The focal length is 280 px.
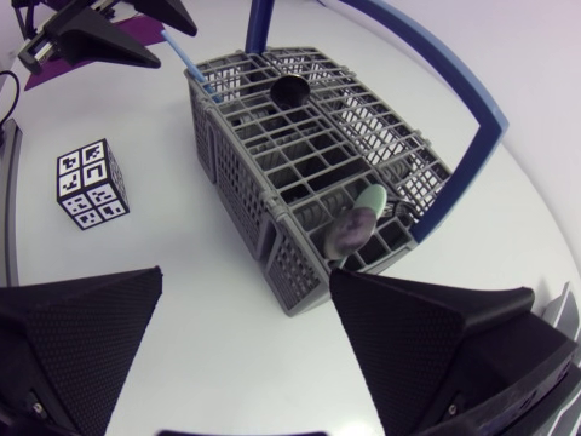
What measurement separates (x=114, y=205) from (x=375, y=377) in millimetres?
263

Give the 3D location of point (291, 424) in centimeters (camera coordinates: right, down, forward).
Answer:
(0.8, 17.8, 18.9)

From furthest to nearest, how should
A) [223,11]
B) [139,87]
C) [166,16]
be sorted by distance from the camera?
[223,11], [139,87], [166,16]

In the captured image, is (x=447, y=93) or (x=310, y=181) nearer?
(x=310, y=181)

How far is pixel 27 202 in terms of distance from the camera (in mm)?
227

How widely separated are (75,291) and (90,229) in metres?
0.248

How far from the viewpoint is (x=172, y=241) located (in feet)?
0.822

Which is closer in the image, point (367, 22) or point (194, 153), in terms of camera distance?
point (194, 153)

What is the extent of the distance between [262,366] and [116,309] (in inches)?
7.21

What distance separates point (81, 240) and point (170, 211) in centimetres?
10.5

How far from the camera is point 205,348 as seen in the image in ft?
0.688

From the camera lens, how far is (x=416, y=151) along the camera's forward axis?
0.203m

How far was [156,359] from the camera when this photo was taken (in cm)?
19.4

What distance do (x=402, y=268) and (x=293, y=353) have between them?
0.486 feet

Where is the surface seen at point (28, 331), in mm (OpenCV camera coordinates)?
(-44, 21, 28)

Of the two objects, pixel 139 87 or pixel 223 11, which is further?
pixel 223 11

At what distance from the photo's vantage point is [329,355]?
0.227 m

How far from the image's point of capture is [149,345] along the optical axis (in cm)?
19.9

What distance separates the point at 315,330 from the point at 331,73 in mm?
244

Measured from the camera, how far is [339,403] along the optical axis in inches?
8.05

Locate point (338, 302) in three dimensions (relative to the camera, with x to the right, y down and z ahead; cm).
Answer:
(1.9, 3.2, 10.0)

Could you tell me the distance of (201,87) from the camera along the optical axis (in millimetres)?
195

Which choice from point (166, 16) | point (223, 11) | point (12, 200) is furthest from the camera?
point (223, 11)
